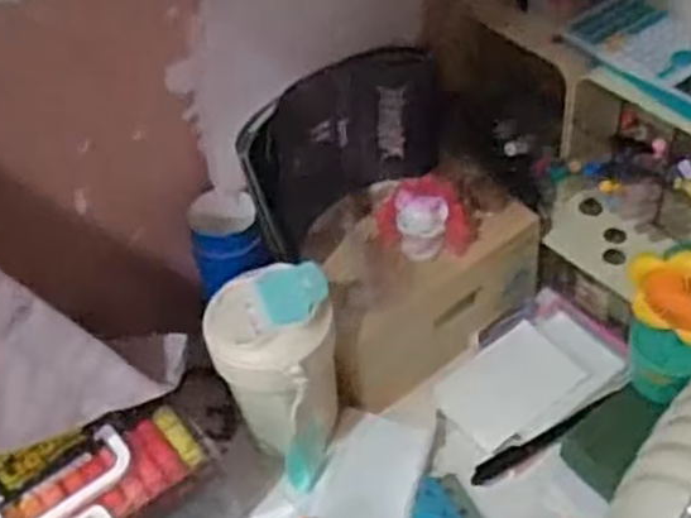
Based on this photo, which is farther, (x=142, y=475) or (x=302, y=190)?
(x=302, y=190)

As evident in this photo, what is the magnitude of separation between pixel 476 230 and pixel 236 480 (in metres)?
0.27

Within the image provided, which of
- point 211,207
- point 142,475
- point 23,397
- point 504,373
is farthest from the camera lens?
point 504,373

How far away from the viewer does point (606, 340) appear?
2.616ft

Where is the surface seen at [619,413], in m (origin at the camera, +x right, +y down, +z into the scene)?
(0.208, 0.117, 0.725)

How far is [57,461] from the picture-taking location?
0.65 m

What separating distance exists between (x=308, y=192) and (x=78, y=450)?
0.863 ft

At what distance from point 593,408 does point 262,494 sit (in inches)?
10.26

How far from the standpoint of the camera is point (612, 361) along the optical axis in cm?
75.8

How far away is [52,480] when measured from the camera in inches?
25.55

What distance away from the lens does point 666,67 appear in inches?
27.46

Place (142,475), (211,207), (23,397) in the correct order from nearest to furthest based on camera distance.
(23,397) → (142,475) → (211,207)

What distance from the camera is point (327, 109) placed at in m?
0.75

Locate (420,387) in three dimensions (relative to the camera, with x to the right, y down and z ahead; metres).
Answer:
(0.059, 0.102, 0.763)

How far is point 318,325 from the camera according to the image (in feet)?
2.16

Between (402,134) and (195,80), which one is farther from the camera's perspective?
(402,134)

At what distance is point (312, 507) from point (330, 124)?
293 mm

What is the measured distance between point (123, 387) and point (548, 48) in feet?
1.33

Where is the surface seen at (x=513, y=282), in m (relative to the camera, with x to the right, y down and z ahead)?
(0.135, 0.019, 0.773)

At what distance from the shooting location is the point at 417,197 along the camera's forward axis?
2.400 feet

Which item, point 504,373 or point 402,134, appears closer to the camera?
point 402,134

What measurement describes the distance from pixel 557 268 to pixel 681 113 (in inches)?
7.23

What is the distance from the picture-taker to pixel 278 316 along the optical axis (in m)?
0.66
